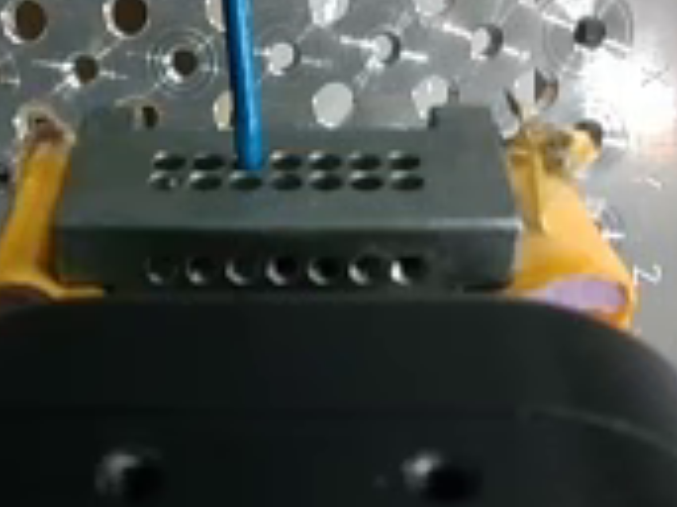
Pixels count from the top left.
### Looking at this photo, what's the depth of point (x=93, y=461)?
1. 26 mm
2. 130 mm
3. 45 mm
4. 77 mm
4. 77 mm

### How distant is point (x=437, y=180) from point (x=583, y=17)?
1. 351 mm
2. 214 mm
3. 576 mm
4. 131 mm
4. 131 mm

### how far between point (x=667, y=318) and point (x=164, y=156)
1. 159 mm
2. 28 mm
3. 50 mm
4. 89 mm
1. 159 mm

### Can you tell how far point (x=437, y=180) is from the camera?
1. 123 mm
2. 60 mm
1. 123 mm

